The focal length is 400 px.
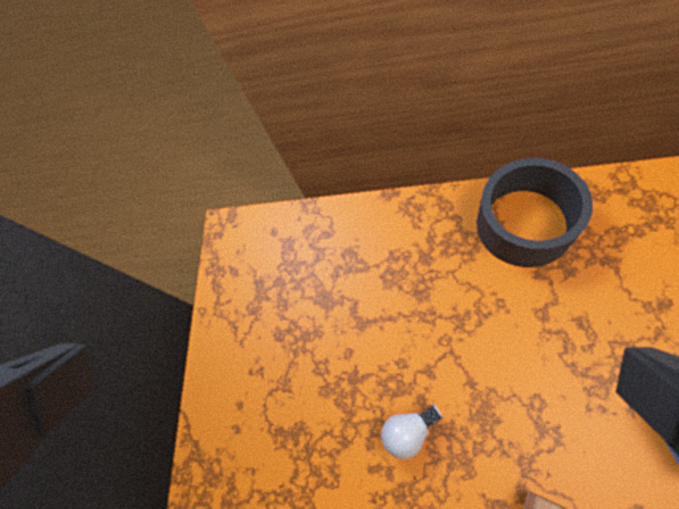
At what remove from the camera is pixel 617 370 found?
343 millimetres

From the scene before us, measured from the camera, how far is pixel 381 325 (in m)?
0.399

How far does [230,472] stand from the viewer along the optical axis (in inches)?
14.87

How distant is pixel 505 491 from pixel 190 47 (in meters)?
1.991

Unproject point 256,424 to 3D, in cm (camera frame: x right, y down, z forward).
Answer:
(-8.0, 16.4, 38.9)

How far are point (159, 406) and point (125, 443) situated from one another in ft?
0.339

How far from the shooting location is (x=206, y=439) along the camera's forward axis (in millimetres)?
394

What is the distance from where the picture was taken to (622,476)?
0.316m

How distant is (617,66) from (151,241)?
1383mm

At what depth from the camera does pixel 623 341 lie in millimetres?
350

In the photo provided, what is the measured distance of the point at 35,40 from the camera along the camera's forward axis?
2054 mm

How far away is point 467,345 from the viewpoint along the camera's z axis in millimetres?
375

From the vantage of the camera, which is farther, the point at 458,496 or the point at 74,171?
the point at 74,171

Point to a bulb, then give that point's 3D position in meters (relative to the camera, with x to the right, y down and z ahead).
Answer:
(409, 432), at (0.057, 0.145, 0.329)

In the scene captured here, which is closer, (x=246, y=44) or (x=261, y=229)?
(x=261, y=229)

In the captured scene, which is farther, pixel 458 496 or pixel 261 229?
pixel 261 229

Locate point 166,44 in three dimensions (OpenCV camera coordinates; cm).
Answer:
(-77.9, -94.7, 182.4)

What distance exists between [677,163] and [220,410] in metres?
0.510
